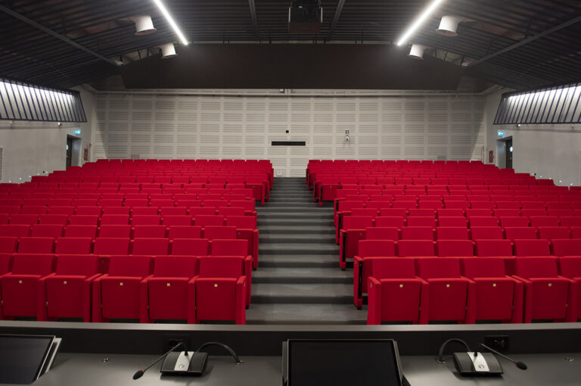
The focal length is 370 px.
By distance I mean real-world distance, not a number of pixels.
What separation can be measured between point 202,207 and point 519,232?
4.05 metres

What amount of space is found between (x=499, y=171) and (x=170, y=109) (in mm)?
10169

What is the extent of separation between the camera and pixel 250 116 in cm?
1259

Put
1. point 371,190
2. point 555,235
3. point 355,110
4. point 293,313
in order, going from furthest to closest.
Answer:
1. point 355,110
2. point 371,190
3. point 555,235
4. point 293,313

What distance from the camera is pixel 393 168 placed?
10078mm

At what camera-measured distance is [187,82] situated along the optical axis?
10328mm

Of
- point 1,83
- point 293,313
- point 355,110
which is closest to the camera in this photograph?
point 293,313

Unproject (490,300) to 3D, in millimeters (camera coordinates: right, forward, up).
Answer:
(1666, 3104, -891)

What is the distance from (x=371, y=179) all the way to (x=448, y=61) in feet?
18.5

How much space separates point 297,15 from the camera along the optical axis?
6.09 meters

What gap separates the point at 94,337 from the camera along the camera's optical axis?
57.6 inches

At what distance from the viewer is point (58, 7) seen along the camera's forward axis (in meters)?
6.38

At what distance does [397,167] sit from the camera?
10227 mm

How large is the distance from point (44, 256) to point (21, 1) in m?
4.82

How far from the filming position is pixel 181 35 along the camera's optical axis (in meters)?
9.11

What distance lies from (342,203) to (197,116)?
8351 mm

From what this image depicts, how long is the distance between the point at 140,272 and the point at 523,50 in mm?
8655

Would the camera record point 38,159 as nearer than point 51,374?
No

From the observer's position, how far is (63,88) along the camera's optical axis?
10359 mm

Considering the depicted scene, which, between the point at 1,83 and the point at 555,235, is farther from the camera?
the point at 1,83

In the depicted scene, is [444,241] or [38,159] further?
[38,159]

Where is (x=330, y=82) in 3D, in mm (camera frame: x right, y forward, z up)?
(1104, 10164, 3022)

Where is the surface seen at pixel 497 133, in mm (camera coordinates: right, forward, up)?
(6501, 11711, 1866)
